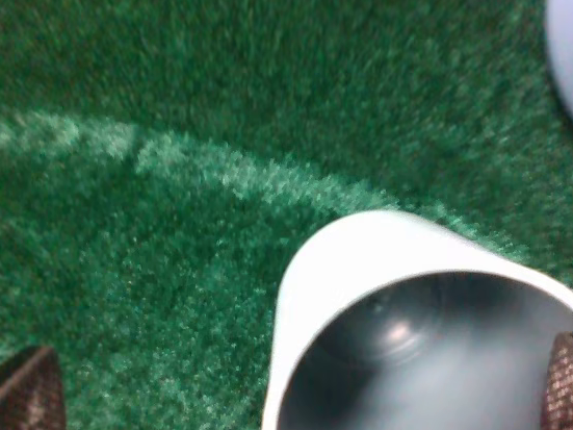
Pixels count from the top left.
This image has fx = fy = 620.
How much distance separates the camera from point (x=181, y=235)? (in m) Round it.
0.22

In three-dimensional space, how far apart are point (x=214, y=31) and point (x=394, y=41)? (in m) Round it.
0.06

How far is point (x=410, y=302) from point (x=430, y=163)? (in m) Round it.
0.05

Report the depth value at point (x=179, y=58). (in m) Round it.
0.21

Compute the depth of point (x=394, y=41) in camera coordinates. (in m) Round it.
0.21

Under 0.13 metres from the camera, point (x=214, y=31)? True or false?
False.

